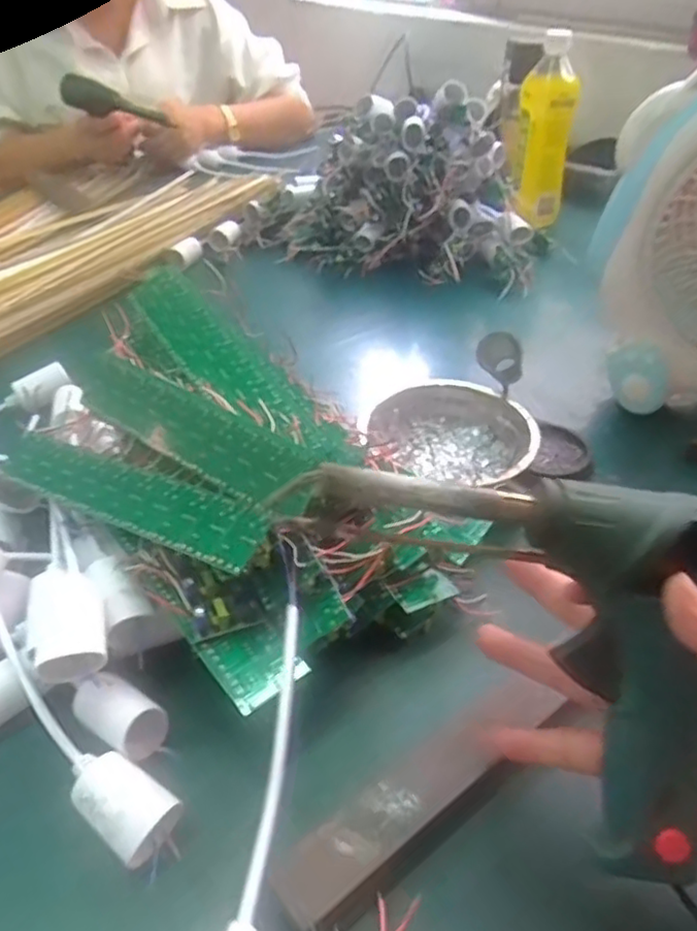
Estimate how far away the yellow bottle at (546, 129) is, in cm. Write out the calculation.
Endpoints: (565, 29), (531, 225)
True size ≈ 24.2 cm
Size in pixels = √((565 - 531)² + (225 - 29)²) = 199 px
Focal length ≈ 670 px
Distance from the camera = focal length · true size / size in pixels = 670 · 24.2 / 199 = 81.5 cm
